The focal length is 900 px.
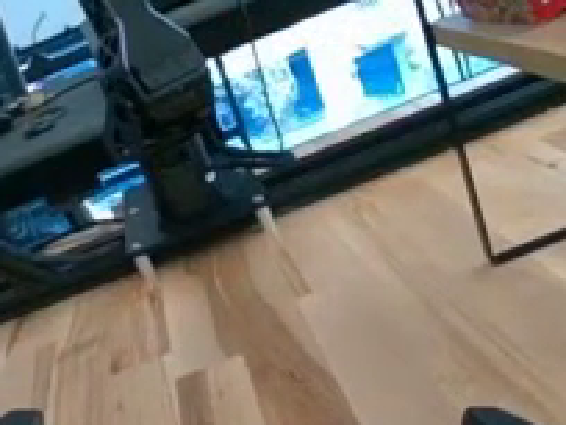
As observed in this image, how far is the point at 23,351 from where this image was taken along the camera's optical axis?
672 millimetres

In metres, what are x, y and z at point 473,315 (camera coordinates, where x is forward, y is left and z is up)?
(0.504, -0.102, -0.057)

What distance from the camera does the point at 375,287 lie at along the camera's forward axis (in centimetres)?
57.7

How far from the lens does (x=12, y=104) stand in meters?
1.476

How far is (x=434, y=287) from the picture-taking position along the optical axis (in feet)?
1.808

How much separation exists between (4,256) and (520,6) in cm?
48.0

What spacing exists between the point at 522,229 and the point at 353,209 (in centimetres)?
16.4

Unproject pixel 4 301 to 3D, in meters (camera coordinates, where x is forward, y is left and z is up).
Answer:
(0.756, 0.242, -0.077)

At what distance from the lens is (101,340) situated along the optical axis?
0.645 metres

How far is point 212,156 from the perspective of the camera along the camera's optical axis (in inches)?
31.21

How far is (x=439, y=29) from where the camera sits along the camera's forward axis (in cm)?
49.3

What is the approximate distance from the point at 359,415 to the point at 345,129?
0.469 meters

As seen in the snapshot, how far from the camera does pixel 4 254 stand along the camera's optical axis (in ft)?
2.447

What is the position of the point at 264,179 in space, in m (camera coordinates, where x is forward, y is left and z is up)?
(0.802, 0.018, 0.028)

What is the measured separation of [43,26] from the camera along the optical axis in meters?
3.490

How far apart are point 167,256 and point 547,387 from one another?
1.338 feet

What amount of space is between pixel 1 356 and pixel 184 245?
0.176 metres
